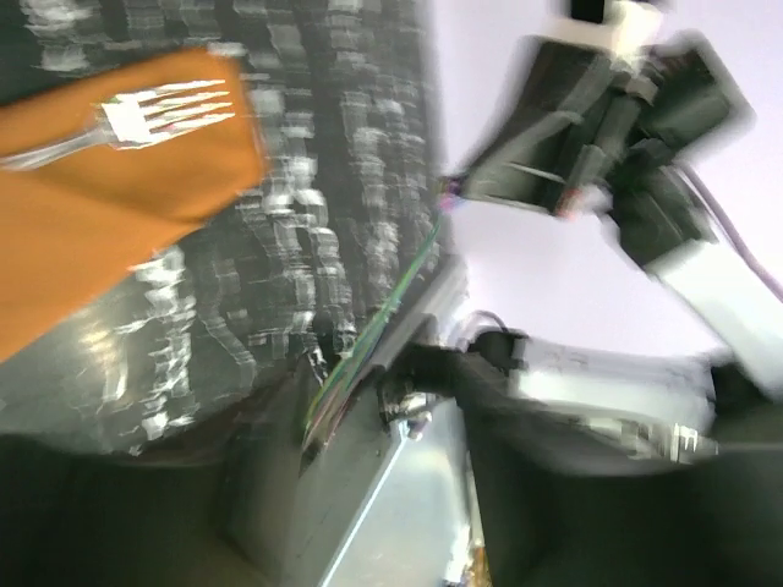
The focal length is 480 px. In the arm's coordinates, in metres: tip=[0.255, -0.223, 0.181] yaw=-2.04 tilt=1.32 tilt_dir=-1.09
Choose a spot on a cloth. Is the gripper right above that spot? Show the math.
Cloth: at (86, 217)
Going straight down, the gripper lands at: (46, 341)
Gap right in the picture ≈ 0.001 m
Gap up in the picture ≈ 0.055 m
Picture right, in the arm's axes = (cos(yaw), sin(yaw)) = (cos(-2.04), sin(-2.04)) = (-0.452, -0.892)
Picture up, in the arm's axes = (-sin(yaw), cos(yaw)) = (0.892, -0.452)
Move = gap right × picture right + gap up × picture up = 0.001 × (-0.452, -0.892) + 0.055 × (0.892, -0.452) = (0.049, -0.026) m
Goal = tip + move = (0.255, -0.223) + (0.049, -0.026) = (0.304, -0.249) m
Distance to move = √(0.049² + (-0.026)²) = 0.055 m
Lined up (within 0.02 m)? 0.055 ≥ 0.02, so no
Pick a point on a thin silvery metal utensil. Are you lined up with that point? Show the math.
Thin silvery metal utensil: at (140, 119)
Going straight down, the gripper lands at: (46, 341)
Gap right in the picture ≈ 0.031 m
Gap up in the picture ≈ 0.113 m
Picture right, in the arm's axes = (cos(yaw), sin(yaw)) = (cos(-2.04), sin(-2.04)) = (-0.452, -0.892)
Picture up, in the arm's axes = (-sin(yaw), cos(yaw)) = (0.892, -0.452)
Move = gap right × picture right + gap up × picture up = 0.031 × (-0.452, -0.892) + 0.113 × (0.892, -0.452) = (0.087, -0.079) m
Goal = tip + move = (0.255, -0.223) + (0.087, -0.079) = (0.342, -0.302) m
Distance to move = √(0.087² + (-0.079)²) = 0.118 m
Lined up (within 0.02 m)? 0.118 ≥ 0.02, so no
